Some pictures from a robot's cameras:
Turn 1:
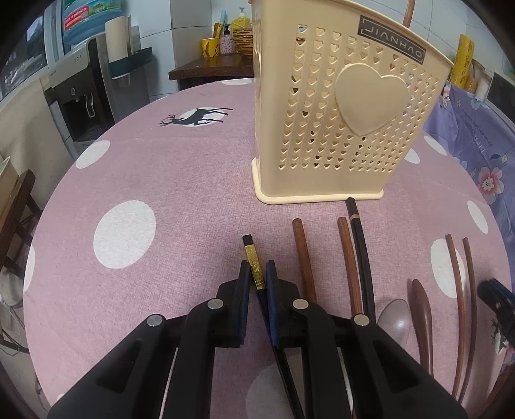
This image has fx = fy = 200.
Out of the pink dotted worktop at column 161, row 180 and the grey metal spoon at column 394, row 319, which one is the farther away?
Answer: The pink dotted worktop sits farther back.
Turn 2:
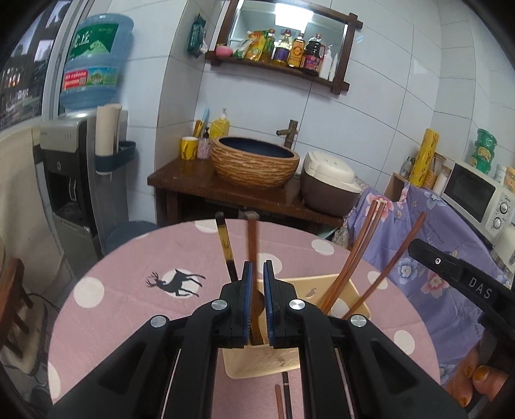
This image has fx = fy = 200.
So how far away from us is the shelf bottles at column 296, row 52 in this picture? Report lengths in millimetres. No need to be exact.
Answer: Its depth is about 722 mm.
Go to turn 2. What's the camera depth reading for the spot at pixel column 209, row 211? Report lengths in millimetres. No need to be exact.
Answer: Roughly 951 mm.
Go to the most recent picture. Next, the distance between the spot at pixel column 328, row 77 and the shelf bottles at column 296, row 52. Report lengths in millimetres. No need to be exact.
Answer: Straight line: 209 mm.
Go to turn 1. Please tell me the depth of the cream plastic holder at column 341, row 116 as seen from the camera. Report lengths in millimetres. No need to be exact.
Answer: Approximately 102 mm.
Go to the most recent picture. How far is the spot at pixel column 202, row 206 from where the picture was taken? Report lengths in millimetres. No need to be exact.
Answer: The depth is 955 mm.
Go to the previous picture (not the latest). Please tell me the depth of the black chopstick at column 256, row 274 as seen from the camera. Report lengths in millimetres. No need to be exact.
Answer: 127 mm.
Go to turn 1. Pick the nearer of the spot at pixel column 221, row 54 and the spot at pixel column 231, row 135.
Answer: The spot at pixel column 231, row 135 is nearer.
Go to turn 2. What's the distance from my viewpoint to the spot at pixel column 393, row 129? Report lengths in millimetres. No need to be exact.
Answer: The camera is 938 mm from the spot at pixel column 393, row 129.
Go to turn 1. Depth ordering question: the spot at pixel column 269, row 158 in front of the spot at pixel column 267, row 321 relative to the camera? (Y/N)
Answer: N
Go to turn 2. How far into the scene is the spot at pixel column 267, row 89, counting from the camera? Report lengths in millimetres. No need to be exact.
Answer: 909 mm.
